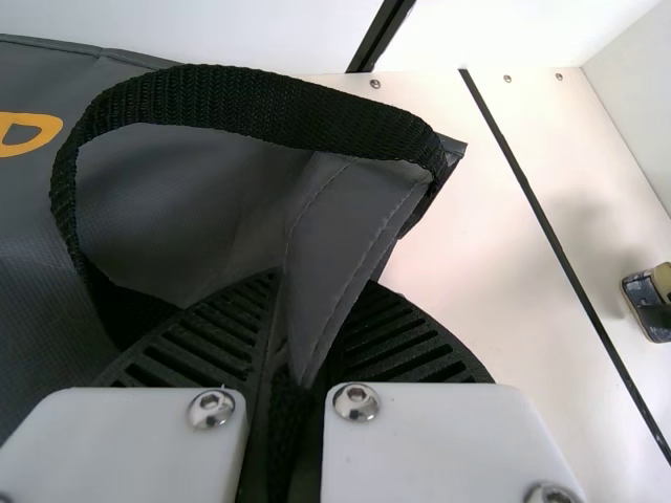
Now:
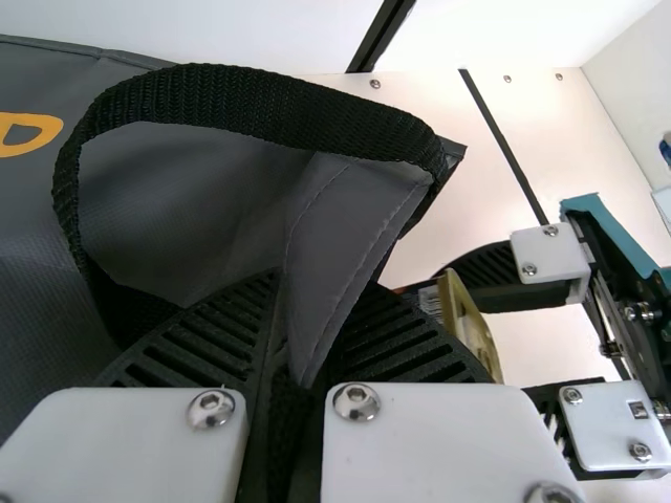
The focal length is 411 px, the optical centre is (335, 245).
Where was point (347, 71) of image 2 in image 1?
[347, 71]
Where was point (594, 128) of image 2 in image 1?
[594, 128]
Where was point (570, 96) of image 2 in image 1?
[570, 96]
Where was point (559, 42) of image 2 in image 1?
[559, 42]
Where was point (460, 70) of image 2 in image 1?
[460, 70]
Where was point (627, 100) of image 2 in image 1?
[627, 99]
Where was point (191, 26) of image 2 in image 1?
[190, 25]
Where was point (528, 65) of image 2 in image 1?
[528, 65]
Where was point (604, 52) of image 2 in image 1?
[604, 52]
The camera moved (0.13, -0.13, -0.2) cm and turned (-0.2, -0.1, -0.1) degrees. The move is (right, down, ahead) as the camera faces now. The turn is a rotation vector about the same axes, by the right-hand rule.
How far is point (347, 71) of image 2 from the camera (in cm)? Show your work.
In image 1: (347, 71)
Lens distortion: small
With the camera's turn undone = (347, 71) rotated by (0.2, 0.1, 0.1) degrees = (348, 69)
Disparity in y = 69 - 71 = -2 px, too small to triangulate
Depth ≈ 51.1 cm
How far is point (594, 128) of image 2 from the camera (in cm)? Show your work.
In image 1: (594, 128)
Lens distortion: small
With the camera's turn undone = (594, 128) rotated by (0.2, 0.1, 0.1) degrees = (595, 127)
Disparity in x = 595 - 594 = 1 px, too small to triangulate
Depth ≈ 69.4 cm
